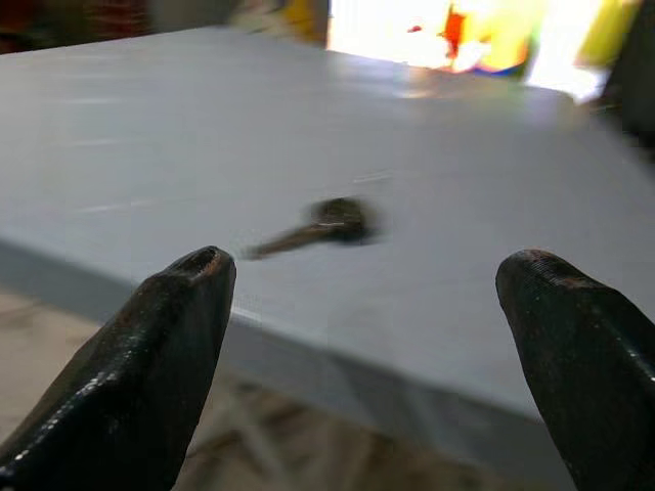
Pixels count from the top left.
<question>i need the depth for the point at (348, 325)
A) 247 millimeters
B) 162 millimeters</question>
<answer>B)</answer>
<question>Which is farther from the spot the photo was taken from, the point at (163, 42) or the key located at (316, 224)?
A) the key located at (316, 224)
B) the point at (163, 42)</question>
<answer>B)</answer>
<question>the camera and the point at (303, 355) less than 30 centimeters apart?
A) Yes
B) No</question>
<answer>A)</answer>
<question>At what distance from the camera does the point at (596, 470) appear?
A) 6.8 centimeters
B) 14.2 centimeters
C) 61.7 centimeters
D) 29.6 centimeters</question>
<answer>A)</answer>
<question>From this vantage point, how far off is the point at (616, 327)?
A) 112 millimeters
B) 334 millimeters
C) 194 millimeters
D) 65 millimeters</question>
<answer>D)</answer>
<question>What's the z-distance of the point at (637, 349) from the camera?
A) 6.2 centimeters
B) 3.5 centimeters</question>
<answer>A)</answer>
